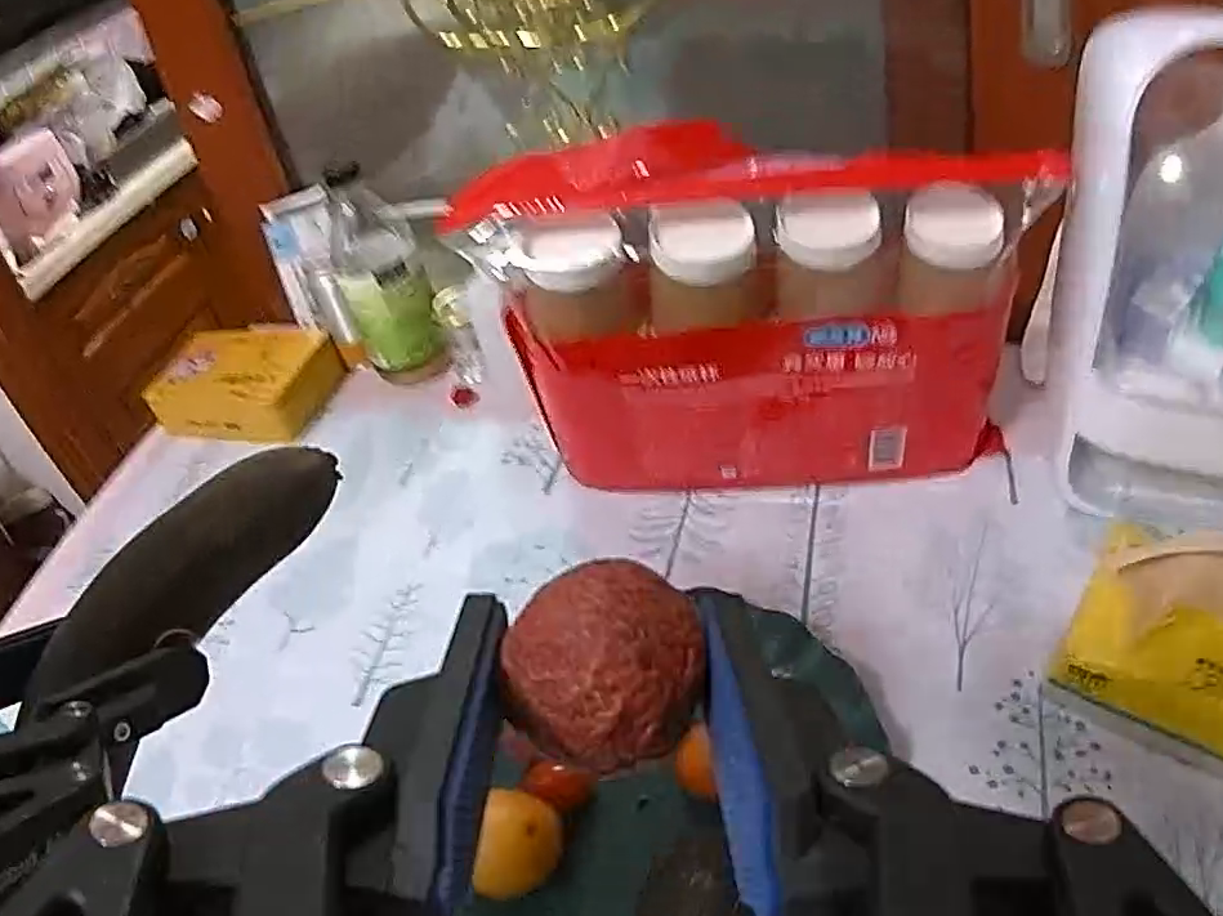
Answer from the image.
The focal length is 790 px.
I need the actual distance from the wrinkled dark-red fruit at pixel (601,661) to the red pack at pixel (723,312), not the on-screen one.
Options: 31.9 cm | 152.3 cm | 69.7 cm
31.9 cm

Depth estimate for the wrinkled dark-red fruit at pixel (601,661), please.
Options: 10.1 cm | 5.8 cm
10.1 cm

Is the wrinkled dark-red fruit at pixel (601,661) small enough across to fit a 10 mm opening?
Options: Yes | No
No

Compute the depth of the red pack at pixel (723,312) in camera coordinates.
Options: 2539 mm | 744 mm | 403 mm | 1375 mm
403 mm

